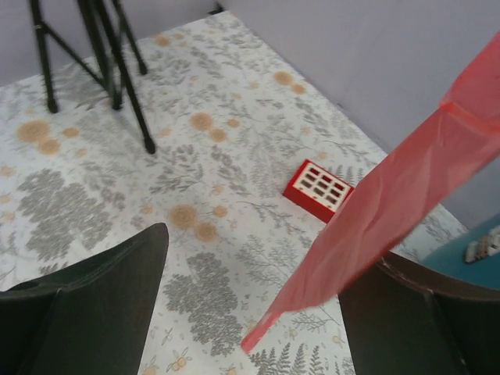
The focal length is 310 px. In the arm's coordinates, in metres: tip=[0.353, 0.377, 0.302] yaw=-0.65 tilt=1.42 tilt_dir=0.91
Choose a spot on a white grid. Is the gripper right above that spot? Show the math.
White grid: at (318, 183)
Going straight down, the gripper lands at: (220, 320)
Offset right in the image ≈ 0.135 m
Offset up in the image ≈ 0.192 m
Image right, in the arm's axes = (cos(yaw), sin(yaw)) = (cos(-0.65), sin(-0.65)) = (0.796, -0.605)
Image up, in the arm's axes = (-sin(yaw), cos(yaw)) = (0.605, 0.796)
Move = offset right * image right + offset up * image up = 0.135 * (0.796, -0.605) + 0.192 * (0.605, 0.796) = (0.224, 0.071) m
Target = tip + move = (0.353, 0.377) + (0.224, 0.071) = (0.577, 0.448) m
Distance to move = sqrt(0.224^2 + 0.071^2) = 0.235 m
Lined up (within 0.02 m)? 0.235 >= 0.02, so no
